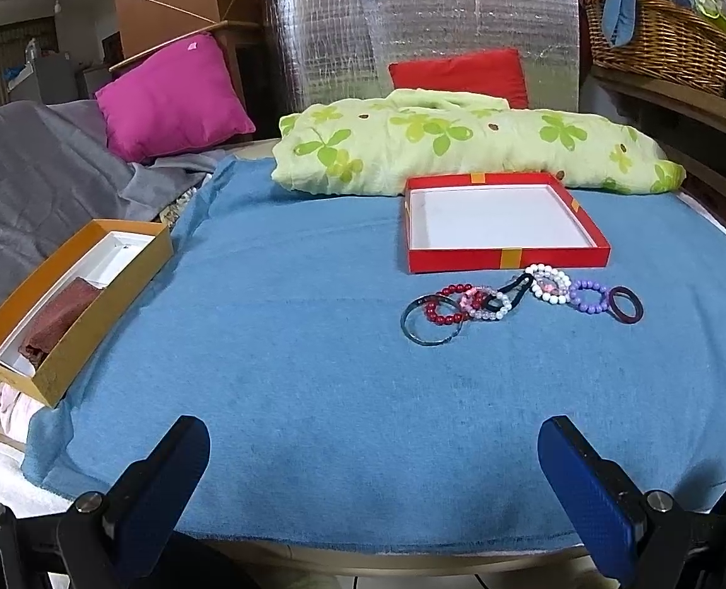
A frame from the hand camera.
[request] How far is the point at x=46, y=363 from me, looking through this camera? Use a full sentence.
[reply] The distance from the camera to the point at x=46, y=363 is 35.4 cm.
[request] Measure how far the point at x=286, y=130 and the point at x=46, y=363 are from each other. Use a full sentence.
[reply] The straight-line distance between the point at x=286, y=130 and the point at x=46, y=363 is 69.8 cm.
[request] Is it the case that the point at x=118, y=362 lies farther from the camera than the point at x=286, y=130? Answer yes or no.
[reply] no
